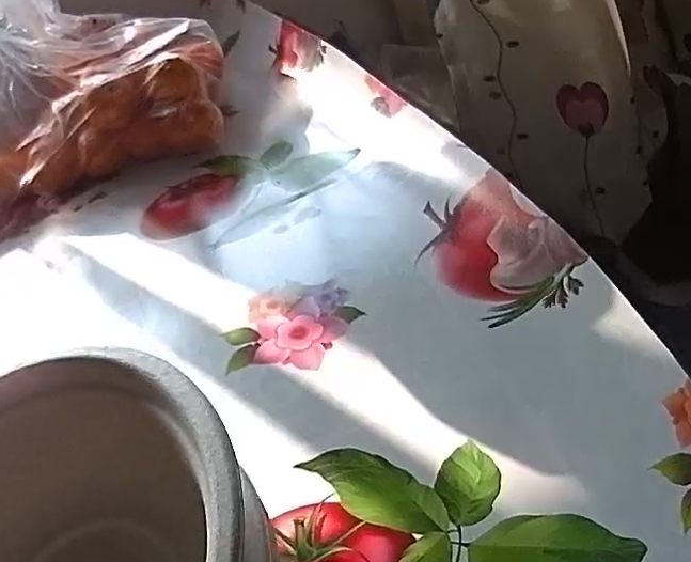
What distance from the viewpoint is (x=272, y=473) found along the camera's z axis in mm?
216

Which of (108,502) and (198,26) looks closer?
(108,502)

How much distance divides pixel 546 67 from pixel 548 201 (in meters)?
0.11

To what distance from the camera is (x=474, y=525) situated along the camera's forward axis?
7.29 inches

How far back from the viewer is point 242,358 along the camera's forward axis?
264 millimetres

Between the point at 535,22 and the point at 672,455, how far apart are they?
0.38 metres

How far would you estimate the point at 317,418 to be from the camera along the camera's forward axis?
0.758 ft

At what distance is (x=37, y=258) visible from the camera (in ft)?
1.26

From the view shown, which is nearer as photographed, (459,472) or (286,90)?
(459,472)

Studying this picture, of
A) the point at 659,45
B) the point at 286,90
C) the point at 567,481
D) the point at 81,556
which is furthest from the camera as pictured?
the point at 659,45

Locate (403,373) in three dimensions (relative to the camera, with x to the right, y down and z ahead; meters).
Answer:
(0.021, 0.033, 0.238)

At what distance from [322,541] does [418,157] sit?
20.1cm

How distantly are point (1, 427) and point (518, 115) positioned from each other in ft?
1.48

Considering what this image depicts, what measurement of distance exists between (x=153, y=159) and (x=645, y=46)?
17.55 inches

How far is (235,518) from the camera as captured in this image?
123 mm

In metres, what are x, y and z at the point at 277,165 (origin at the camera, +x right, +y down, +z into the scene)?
(-0.038, -0.069, 0.384)

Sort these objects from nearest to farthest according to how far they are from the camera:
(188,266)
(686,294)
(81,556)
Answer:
(81,556) → (188,266) → (686,294)

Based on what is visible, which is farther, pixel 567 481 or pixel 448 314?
pixel 448 314

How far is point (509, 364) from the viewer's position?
0.23 meters

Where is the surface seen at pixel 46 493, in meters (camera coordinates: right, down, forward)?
(-0.088, 0.061, 0.172)

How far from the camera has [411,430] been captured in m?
0.22

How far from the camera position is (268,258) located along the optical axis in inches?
12.34

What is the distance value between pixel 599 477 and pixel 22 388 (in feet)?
0.58
